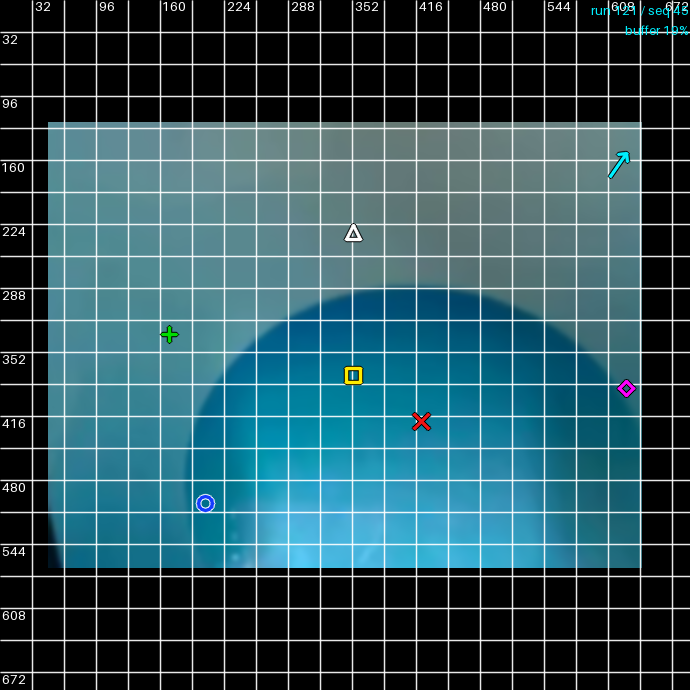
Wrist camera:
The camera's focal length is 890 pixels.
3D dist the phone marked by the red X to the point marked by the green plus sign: 1 in.
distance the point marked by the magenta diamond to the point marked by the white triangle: 1 in.
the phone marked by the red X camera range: 3 in.
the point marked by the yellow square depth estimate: 3 in.
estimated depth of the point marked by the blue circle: 4 in.
